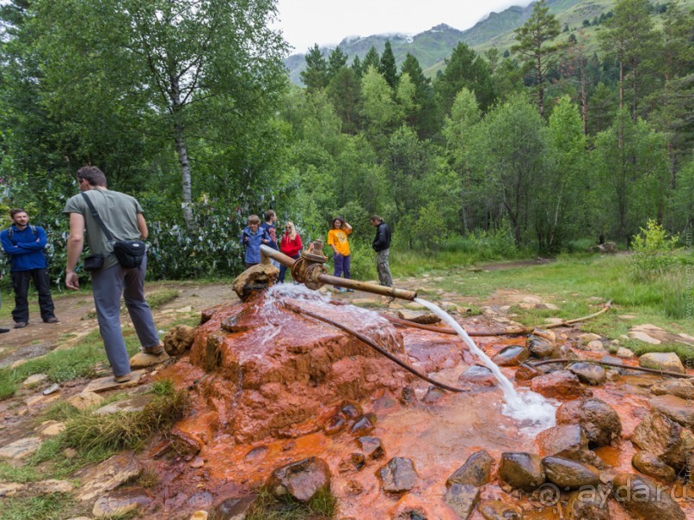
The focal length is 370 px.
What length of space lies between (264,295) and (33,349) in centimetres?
366

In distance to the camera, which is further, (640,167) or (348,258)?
(640,167)

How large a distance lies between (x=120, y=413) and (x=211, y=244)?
8563 millimetres

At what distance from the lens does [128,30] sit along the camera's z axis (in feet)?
32.3

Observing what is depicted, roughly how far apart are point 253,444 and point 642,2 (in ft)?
134

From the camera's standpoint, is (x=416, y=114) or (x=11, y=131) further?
(x=416, y=114)

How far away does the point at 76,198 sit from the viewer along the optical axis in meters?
3.81

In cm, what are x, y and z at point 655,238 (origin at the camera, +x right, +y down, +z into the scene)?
(693, -48, 827)

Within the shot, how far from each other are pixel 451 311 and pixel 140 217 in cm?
516

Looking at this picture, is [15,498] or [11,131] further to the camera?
[11,131]

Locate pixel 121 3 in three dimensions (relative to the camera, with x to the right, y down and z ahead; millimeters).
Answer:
(-5988, -6833, 9789)

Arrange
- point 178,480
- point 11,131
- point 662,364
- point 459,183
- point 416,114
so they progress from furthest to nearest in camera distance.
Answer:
point 416,114, point 459,183, point 11,131, point 662,364, point 178,480

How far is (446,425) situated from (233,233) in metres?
9.72

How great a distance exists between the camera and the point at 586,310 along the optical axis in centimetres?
645

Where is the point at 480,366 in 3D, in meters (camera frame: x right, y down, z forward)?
(1.49, 1.20, 4.13)

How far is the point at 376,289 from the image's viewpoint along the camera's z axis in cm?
337

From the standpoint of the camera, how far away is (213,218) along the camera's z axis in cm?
1135

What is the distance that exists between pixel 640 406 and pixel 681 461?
0.99 m

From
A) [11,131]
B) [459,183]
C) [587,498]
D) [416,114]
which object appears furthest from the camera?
[416,114]

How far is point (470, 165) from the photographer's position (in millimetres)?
23922

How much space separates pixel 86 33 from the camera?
9.73 metres

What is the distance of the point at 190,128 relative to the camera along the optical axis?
38.0 ft

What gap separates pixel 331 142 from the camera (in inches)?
1003
